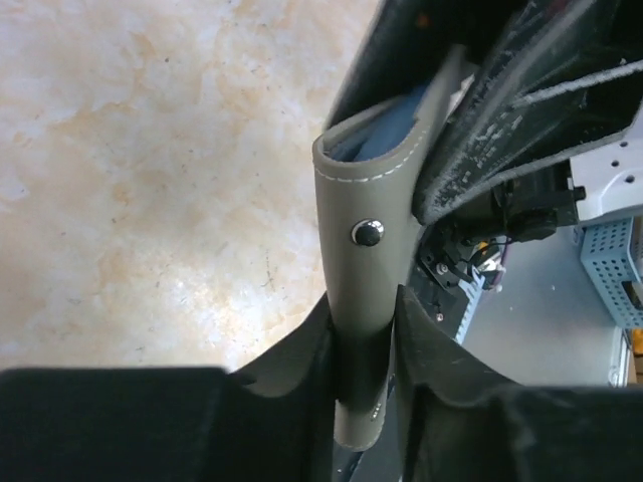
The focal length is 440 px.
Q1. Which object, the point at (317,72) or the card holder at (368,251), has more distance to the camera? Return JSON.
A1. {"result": "point at (317,72)"}

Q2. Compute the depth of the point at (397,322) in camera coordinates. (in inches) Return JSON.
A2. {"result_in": 4.3}

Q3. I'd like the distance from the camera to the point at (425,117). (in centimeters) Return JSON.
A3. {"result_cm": 9.6}

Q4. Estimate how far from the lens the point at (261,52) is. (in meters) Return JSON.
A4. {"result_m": 0.389}

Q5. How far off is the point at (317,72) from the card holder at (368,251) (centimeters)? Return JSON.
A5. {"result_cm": 37.5}

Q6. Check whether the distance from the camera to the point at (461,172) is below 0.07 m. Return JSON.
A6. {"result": false}

